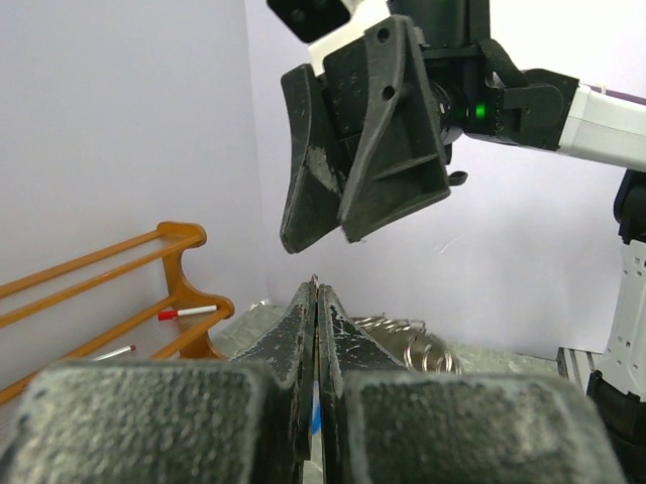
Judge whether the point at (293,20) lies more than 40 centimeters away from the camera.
No
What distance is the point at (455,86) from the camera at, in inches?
About 11.7 inches
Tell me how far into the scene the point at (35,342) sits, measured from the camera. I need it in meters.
About 0.572 meters
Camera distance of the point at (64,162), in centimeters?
About 57.5 centimeters
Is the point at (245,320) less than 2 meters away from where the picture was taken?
Yes
